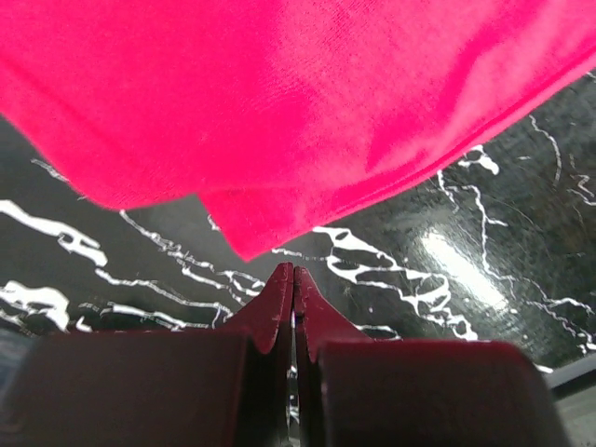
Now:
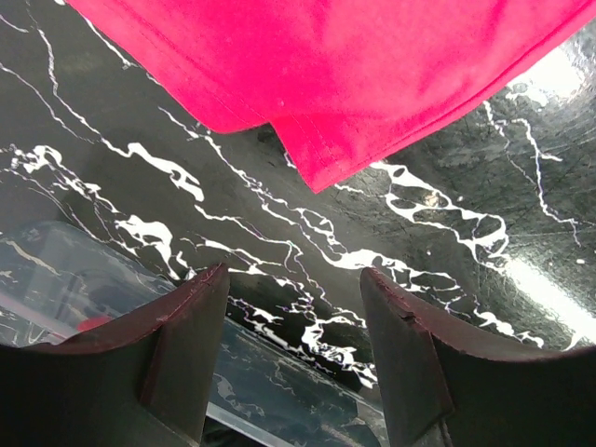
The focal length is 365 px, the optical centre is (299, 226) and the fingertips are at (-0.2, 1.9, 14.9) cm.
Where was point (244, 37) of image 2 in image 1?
[148, 84]
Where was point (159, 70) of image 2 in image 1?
[25, 120]
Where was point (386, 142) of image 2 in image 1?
[329, 209]
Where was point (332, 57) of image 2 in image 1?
[267, 116]
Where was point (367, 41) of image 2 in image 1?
[309, 100]
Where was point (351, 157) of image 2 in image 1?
[288, 224]
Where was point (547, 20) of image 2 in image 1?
[507, 94]
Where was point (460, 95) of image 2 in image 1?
[414, 166]
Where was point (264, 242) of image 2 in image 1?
[186, 306]
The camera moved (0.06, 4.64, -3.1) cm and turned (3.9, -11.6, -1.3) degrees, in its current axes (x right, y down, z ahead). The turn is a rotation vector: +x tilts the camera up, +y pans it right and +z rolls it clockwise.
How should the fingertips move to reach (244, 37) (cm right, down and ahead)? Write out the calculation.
In image 1: (148, 84)
Lens distortion: small
Without the rotation = (148, 84) rotated by (-3.9, 11.6, 1.3) degrees = (234, 117)
Shift in y = 117 - 37 = 80 px
Pixels from centre = 117 - 226 = -109 px
Depth = (focal length × move down - pixels from centre × move ahead) / shift = (365 × 4.64 - (-109) × (-3.1)) / 80 = (1693.6 - 337.9) / 80 = 1355.7 / 80 = 16.9 cm
Right of the camera ≈ -2.6 cm
Down from the camera ≈ -8.9 cm
Offset = (right, down, depth) - fingertips = (-2.6, -8.9, 16.9) - (-0.2, 1.9, 14.9) = (-2.4, -10.8, 2.0) cm
Would closing now pinch that exact spot? no
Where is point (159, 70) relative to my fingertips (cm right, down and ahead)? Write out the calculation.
In image 1: (25, 120)
Lens distortion: small
Without the rotation = (25, 120) rotated by (-3.9, 11.6, 1.3) degrees = (132, 152)
Shift in y = 152 - 70 = 82 px
Pixels from centre = 152 - 226 = -74 px
Depth = (focal length × move down - pixels from centre × move ahead) / shift = (365 × 4.64 - (-74) × (-3.1)) / 82 = (1693.6 - 229.4) / 82 = 1464.2 / 82 = 17.9 cm
Right of the camera = (x - centre x) × depth / focal length = (159 - 299) × 17.9 / 365 = -6.9 cm
Down from the camera = (y - centre y) × depth / focal length = (70 - 226) × 17.9 / 365 = -7.7 cm
Offset = (right, down, depth) - fingertips = (-6.9, -7.7, 17.9) - (-0.2, 1.9, 14.9) = (-6.7, -9.6, 3.0) cm
Would closing now pinch that exact spot? no
